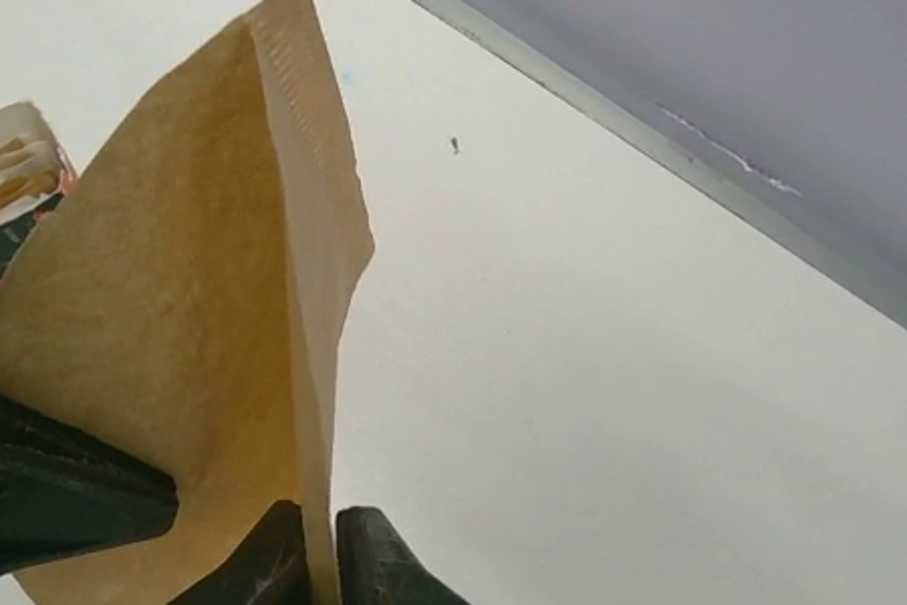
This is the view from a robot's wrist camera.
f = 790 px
the brown coffee filter located at (204, 279) left or right of hand - left
end effector approach distance the brown coffee filter located at (204, 279) - 1.7 cm
